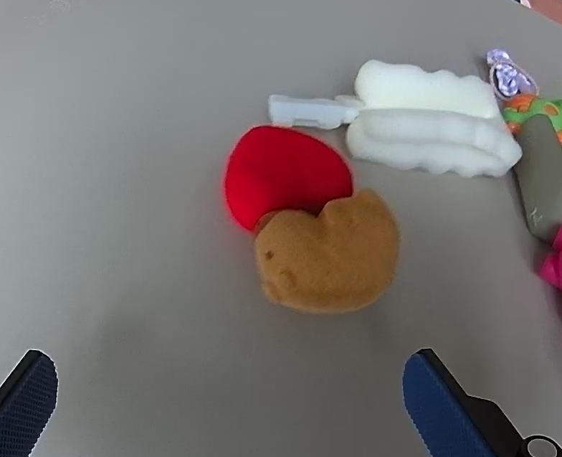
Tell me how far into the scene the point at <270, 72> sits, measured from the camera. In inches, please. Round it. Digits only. 9
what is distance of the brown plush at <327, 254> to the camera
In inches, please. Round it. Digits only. 5
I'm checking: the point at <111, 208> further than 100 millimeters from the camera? Yes
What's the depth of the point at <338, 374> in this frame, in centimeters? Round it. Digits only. 13
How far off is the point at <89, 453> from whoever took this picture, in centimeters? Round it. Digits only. 11
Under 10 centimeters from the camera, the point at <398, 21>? No
